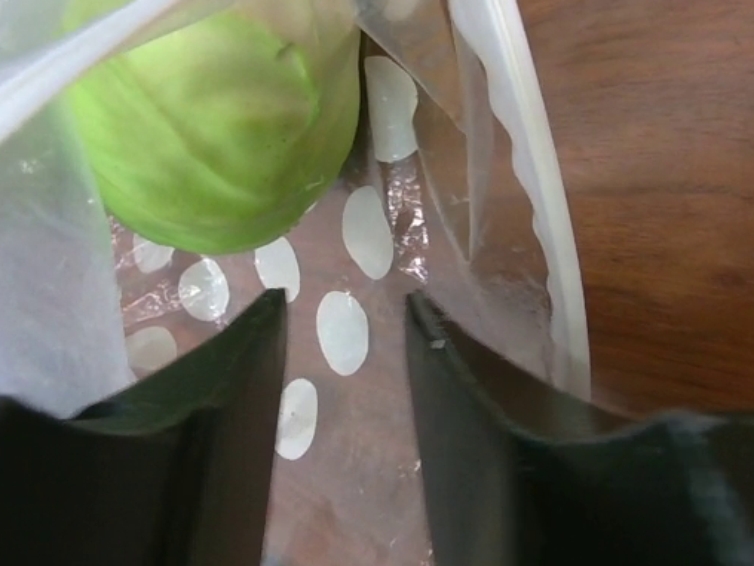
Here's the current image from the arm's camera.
If the green fruit at (218, 118) stays put and the zip strip at (543, 177) is nudged so they separate, which way is the zip strip at (543, 177) nudged, right or left, as the camera sees it? Return JSON.

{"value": "right"}

One statement says the zip strip at (543, 177) is right of the image centre; another says it is left. Which should be rejected, the first or the second? Return JSON.

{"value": "the second"}

